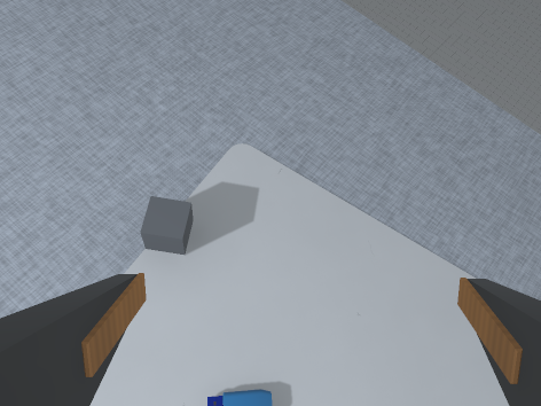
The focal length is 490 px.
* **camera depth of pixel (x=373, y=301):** 332 mm
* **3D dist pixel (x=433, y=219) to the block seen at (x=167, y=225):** 195 mm
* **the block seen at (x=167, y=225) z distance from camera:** 316 mm
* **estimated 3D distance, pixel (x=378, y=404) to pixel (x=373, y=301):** 66 mm
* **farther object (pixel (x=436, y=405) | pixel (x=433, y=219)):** pixel (x=433, y=219)
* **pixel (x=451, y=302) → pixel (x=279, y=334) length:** 123 mm
